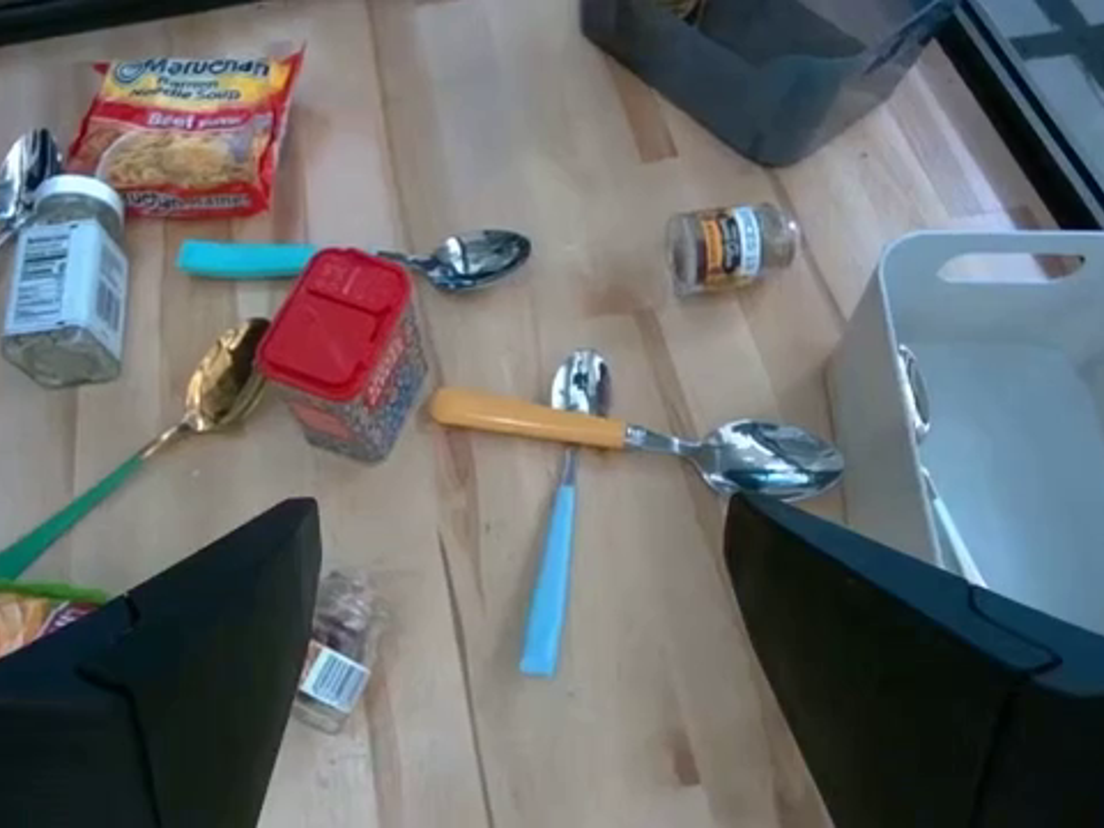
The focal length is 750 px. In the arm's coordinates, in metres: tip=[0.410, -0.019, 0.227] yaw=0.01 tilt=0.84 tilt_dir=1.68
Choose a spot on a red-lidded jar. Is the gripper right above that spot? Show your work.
Red-lidded jar: at (350, 346)
Spot straight below the gripper: (554, 708)
Error right in the picture: about -0.076 m
Error up in the picture: about 0.128 m
Picture right, in the arm's axes = (cos(yaw), sin(yaw)) = (cos(0.01), sin(0.01)) = (1.000, 0.010)
Picture up, in the arm's axes = (-sin(yaw), cos(yaw)) = (-0.010, 1.000)
Move = error right * picture right + error up * picture up = -0.076 * (1.000, 0.010) + 0.128 * (-0.010, 1.000) = (-0.077, 0.127) m
Goal = tip + move = (0.410, -0.019) + (-0.077, 0.127) = (0.333, 0.108) m
Distance to move = sqrt((-0.077)^2 + 0.127^2) = 0.149 m
Lined up (within 0.02 m)? 0.149 >= 0.02, so no
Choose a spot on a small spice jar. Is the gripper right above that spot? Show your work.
Small spice jar: at (730, 242)
Spot straight below the gripper: (554, 708)
Error right in the picture: about 0.094 m
Error up in the picture: about 0.207 m
Picture right, in the arm's axes = (cos(yaw), sin(yaw)) = (cos(0.01), sin(0.01)) = (1.000, 0.010)
Picture up, in the arm's axes = (-sin(yaw), cos(yaw)) = (-0.010, 1.000)
Move = error right * picture right + error up * picture up = 0.094 * (1.000, 0.010) + 0.207 * (-0.010, 1.000) = (0.092, 0.208) m
Goal = tip + move = (0.410, -0.019) + (0.092, 0.208) = (0.502, 0.189) m
Distance to move = sqrt(0.092^2 + 0.208^2) = 0.227 m
Lined up (within 0.02 m)? 0.227 >= 0.02, so no
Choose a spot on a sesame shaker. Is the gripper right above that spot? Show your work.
Sesame shaker: at (60, 274)
Spot straight below the gripper: (554, 708)
Error right in the picture: about -0.237 m
Error up in the picture: about 0.196 m
Picture right, in the arm's axes = (cos(yaw), sin(yaw)) = (cos(0.01), sin(0.01)) = (1.000, 0.010)
Picture up, in the arm's axes = (-sin(yaw), cos(yaw)) = (-0.010, 1.000)
Move = error right * picture right + error up * picture up = -0.237 * (1.000, 0.010) + 0.196 * (-0.010, 1.000) = (-0.239, 0.194) m
Goal = tip + move = (0.410, -0.019) + (-0.239, 0.194) = (0.171, 0.175) m
Distance to move = sqrt((-0.239)^2 + 0.194^2) = 0.308 m
Lined up (within 0.02 m)? 0.308 >= 0.02, so no
